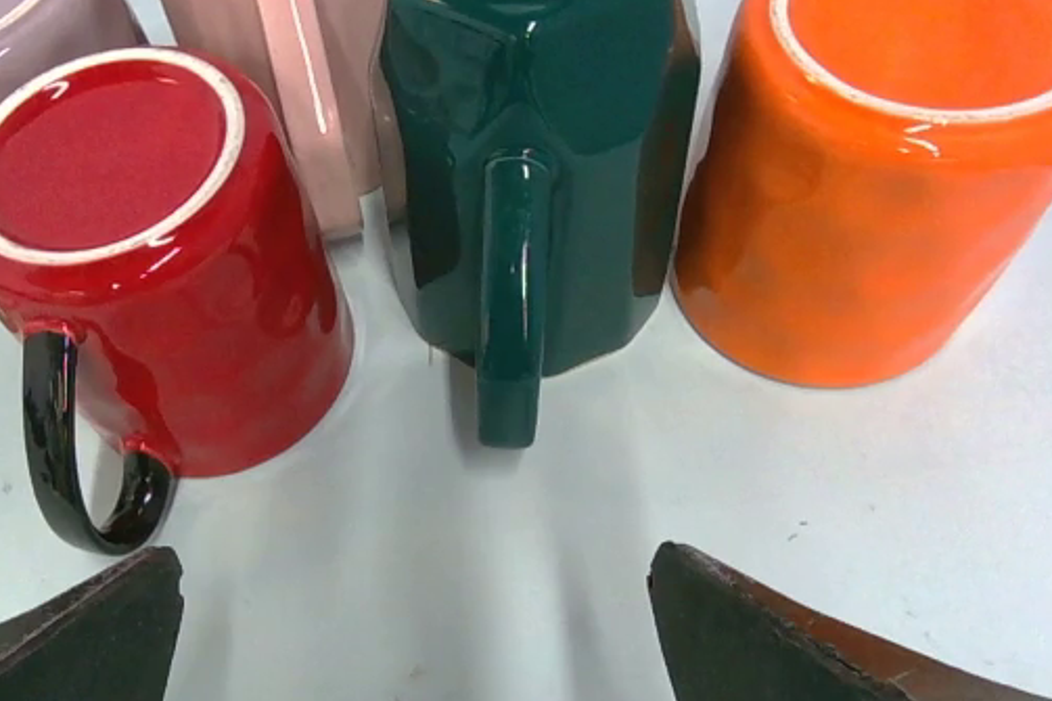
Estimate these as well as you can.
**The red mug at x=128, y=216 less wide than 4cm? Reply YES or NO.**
NO

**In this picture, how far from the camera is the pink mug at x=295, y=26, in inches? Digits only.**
8.4

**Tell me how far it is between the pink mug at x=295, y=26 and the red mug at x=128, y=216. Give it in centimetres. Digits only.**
7.9

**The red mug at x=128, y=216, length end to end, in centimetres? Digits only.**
11.2

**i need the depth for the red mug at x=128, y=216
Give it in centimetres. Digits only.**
17.8

